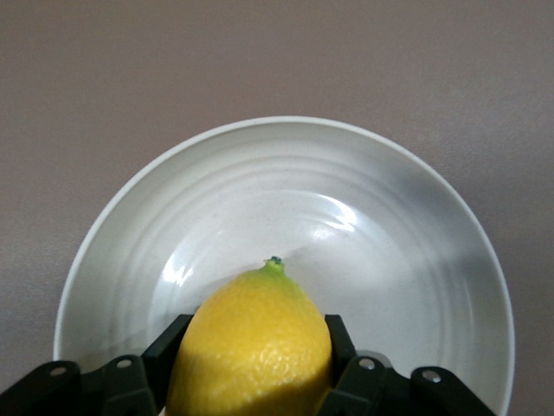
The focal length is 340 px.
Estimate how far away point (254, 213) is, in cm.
16.1
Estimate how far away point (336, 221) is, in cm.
16.3
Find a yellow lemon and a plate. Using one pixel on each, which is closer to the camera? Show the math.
Yellow lemon: pixel (253, 347), depth: about 10.9 cm
Plate: pixel (389, 224), depth: about 16.1 cm
Depths: 10.9 < 16.1
Answer: yellow lemon
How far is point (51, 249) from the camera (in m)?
0.16
